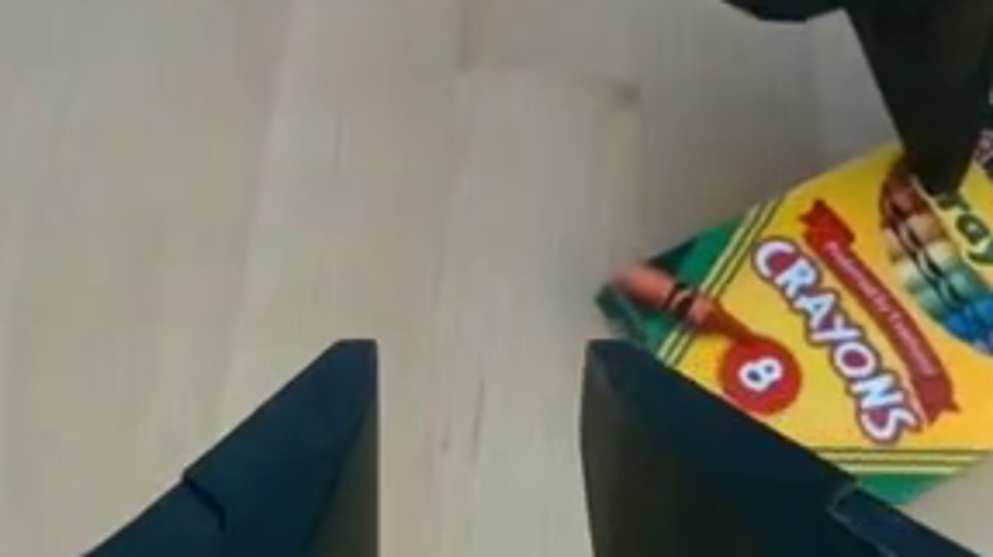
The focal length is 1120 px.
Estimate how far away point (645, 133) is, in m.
0.284
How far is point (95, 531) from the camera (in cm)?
24.2
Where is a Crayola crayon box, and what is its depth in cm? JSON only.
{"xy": [904, 320], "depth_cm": 25.0}
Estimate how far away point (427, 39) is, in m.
0.299
